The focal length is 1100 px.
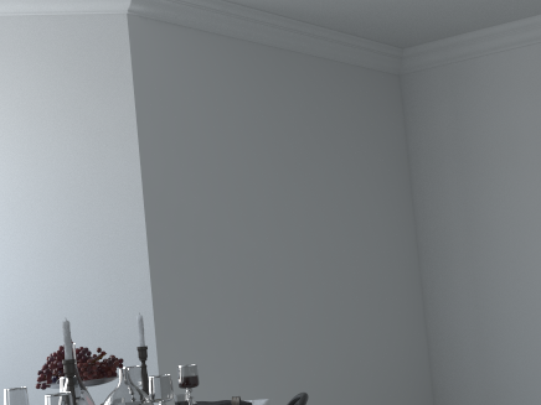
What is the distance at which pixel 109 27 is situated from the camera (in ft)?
22.4

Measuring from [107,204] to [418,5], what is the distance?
9.47 ft

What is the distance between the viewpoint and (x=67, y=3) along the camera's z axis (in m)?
6.71

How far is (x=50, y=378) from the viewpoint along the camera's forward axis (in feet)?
14.7

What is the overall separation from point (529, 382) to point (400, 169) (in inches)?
81.4

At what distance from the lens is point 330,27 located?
848 centimetres

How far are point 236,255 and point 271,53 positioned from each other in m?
1.60

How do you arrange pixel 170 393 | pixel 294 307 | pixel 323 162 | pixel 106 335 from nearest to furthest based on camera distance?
pixel 170 393 < pixel 106 335 < pixel 294 307 < pixel 323 162

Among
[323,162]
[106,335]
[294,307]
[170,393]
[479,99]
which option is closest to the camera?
[170,393]

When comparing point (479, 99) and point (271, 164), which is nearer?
point (271, 164)

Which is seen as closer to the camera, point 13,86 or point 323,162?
point 13,86

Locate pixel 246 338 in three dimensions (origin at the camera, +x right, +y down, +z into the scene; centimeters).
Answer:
(-16, 92, 738)

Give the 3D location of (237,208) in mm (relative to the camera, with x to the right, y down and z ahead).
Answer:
(-224, 43, 7501)

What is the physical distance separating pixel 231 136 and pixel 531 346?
3130 millimetres

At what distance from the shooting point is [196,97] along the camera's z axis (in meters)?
7.31

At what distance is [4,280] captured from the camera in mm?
6476

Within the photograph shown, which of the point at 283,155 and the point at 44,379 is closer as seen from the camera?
the point at 44,379

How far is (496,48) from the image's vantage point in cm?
903

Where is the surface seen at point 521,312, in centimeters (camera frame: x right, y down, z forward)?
(203, 89, 888)

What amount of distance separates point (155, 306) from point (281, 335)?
4.25 feet

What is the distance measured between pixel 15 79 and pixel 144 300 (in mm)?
1540

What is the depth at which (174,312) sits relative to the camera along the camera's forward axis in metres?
6.84

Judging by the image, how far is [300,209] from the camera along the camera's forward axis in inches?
319
